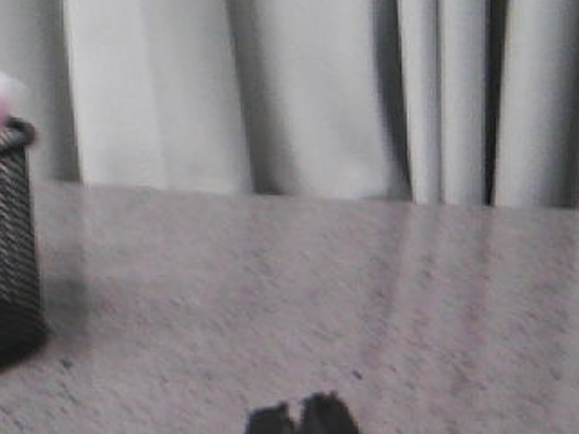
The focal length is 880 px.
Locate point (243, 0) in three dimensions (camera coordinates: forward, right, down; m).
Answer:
(0.629, -0.032, -0.153)

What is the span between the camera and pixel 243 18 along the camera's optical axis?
0.631 m

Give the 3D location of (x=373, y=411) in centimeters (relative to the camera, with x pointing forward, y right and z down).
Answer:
(34.3, 3.3, 7.6)

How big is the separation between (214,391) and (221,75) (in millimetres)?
319

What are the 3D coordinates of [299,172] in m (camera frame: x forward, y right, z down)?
(0.666, 0.008, -0.033)

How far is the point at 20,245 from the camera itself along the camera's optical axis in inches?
15.06

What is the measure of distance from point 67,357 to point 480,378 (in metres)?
0.178

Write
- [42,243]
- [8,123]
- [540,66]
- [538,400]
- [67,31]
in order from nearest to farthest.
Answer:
[538,400] → [8,123] → [42,243] → [540,66] → [67,31]

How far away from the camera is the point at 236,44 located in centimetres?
63.2

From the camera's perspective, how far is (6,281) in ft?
1.246

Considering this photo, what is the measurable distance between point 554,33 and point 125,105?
0.984 ft

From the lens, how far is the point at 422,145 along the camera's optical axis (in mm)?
614

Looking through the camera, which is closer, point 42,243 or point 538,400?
point 538,400

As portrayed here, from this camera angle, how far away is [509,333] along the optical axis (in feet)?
1.349

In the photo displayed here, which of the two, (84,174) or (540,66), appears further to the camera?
(84,174)

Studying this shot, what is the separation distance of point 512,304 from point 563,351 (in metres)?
0.055

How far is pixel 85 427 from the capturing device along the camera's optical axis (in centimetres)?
33.1

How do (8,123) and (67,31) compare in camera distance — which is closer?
(8,123)

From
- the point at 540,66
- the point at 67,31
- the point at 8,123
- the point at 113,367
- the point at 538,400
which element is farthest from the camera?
the point at 67,31

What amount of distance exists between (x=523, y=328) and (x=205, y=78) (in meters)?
0.305

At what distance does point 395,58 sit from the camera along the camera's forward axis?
62.9cm

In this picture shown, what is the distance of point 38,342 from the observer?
15.64 inches

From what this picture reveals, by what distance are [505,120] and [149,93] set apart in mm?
250
